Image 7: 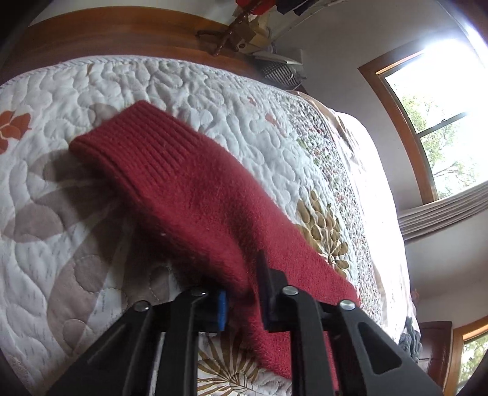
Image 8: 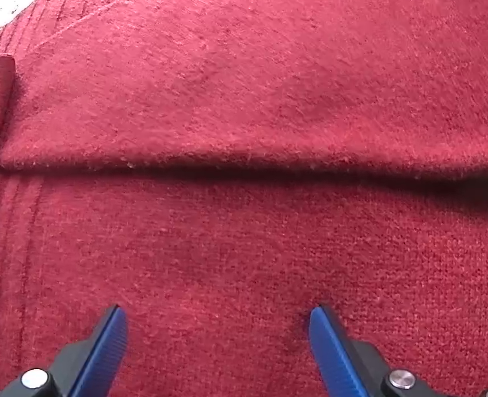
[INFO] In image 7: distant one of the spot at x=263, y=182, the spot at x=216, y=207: The spot at x=263, y=182.
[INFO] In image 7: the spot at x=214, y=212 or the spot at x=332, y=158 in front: The spot at x=214, y=212.
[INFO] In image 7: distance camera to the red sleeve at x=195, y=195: 4.4 inches.
